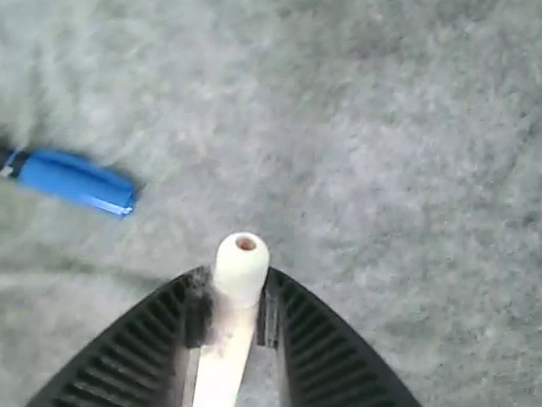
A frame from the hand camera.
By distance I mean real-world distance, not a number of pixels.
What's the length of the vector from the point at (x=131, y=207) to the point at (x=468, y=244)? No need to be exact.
Somewhere around 13 cm.
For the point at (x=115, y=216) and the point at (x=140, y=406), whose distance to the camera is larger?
The point at (x=115, y=216) is more distant.
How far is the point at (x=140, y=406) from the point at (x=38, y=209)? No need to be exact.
Approximately 14 cm.
